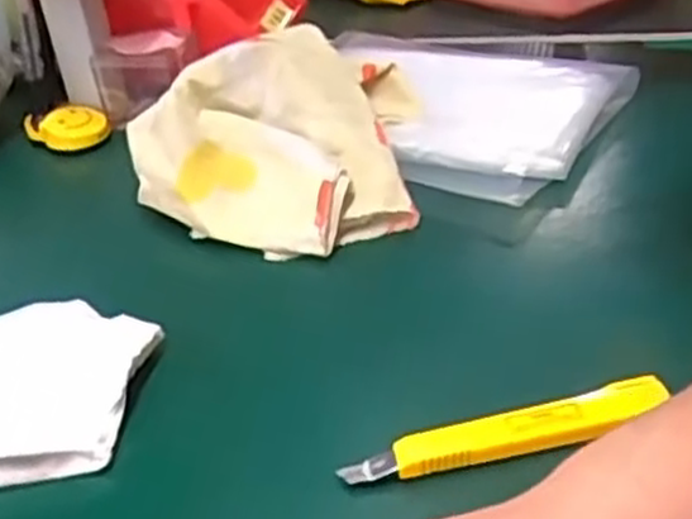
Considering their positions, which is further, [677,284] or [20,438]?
[677,284]

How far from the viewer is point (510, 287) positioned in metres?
0.501

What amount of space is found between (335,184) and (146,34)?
0.763ft

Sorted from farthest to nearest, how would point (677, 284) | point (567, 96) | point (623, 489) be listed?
1. point (567, 96)
2. point (677, 284)
3. point (623, 489)

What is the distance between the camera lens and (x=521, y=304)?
50.5 centimetres

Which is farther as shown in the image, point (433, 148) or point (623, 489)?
point (433, 148)

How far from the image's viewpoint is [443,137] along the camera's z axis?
22.40 inches

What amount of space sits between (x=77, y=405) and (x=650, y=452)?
24.7 centimetres

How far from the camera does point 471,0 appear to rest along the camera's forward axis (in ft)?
2.617

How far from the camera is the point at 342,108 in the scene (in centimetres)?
55.1

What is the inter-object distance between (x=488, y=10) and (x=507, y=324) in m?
0.366

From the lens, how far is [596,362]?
50.8cm

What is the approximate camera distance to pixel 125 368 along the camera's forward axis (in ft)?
1.373

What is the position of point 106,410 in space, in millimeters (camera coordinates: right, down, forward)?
(-100, 64, 406)

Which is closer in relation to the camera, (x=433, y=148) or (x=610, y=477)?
(x=610, y=477)

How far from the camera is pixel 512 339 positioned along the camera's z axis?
0.516m

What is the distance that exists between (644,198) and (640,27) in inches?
10.05

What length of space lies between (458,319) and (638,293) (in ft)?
0.326

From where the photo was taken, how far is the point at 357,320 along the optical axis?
527 mm

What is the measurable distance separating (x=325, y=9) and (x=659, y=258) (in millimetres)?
484

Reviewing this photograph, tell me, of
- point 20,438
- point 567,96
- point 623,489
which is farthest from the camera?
point 567,96

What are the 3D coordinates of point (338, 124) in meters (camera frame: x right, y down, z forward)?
(-0.004, -0.078, 0.538)

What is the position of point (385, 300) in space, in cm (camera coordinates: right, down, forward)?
(2.2, 2.2, 51.1)
